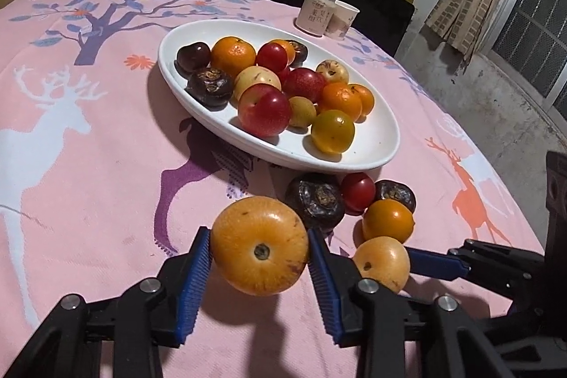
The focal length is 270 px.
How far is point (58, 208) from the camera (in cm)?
12.8
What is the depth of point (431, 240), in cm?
20.8
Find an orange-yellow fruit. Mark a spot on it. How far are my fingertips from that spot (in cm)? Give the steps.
Where the fingertips would meet: pixel (257, 238), depth ≈ 13.1 cm
Orange-yellow fruit: pixel (258, 238), depth ≈ 10.5 cm
Ahead = object depth - fingertip depth = 10.5 - 13.1 = -2.6 cm
Right of the fingertips ≈ 0.0 cm
Down from the fingertips ≈ -0.7 cm
Straight-line distance = sqrt(ahead^2 + right^2 + down^2) = sqrt((-2.6)^2 + 0.0^2 + (-0.7)^2) = 2.7 cm
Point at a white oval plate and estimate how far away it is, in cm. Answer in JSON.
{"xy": [377, 137], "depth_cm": 26.8}
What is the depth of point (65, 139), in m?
0.161
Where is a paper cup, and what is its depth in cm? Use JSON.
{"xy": [345, 13], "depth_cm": 49.6}
